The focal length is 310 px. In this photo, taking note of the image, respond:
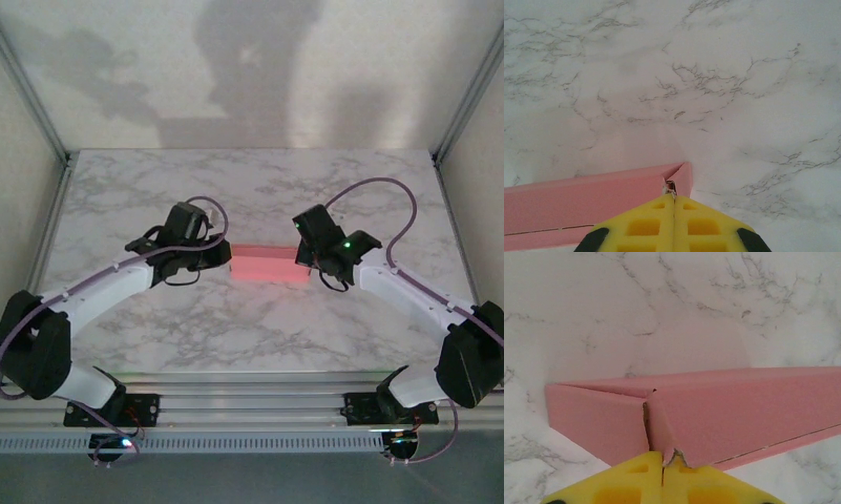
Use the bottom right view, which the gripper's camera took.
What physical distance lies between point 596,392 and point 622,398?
2.7 centimetres

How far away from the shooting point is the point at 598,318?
218 millimetres

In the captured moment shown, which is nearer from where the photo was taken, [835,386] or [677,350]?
[835,386]

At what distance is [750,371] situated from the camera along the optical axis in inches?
11.32

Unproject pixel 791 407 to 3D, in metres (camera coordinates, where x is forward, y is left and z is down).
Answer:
(0.131, -0.050, 0.012)

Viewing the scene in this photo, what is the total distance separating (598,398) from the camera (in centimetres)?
13.0

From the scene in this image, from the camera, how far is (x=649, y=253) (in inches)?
9.64

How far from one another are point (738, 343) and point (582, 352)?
15.7 centimetres

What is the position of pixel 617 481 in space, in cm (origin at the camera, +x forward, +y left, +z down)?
(7.2, 1.3, 2.5)

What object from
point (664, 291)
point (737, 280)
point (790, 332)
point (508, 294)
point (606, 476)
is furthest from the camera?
point (790, 332)

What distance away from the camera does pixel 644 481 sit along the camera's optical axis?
0.072m

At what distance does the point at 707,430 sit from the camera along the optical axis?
99 mm

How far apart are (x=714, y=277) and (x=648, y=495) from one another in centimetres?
25.4

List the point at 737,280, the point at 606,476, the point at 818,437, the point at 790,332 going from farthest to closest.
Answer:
the point at 790,332, the point at 737,280, the point at 818,437, the point at 606,476

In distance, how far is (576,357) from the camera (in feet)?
0.685

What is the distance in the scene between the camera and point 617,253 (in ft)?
0.749

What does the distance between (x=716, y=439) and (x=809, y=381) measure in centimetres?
6.9

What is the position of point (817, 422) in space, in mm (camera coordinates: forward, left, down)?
(139, -65, 20)

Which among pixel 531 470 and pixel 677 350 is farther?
pixel 677 350

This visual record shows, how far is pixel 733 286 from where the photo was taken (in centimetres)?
29.9

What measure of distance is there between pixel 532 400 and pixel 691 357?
134mm

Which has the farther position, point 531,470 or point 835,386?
point 531,470

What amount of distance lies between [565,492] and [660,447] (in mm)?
36
